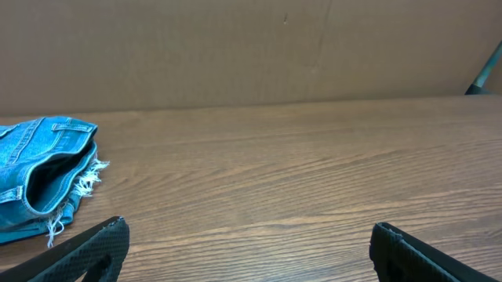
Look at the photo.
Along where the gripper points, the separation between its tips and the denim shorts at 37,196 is 14.9 cm.
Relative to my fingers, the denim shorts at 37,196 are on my left.
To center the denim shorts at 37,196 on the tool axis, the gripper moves 23.3 cm left and 10.2 cm down.
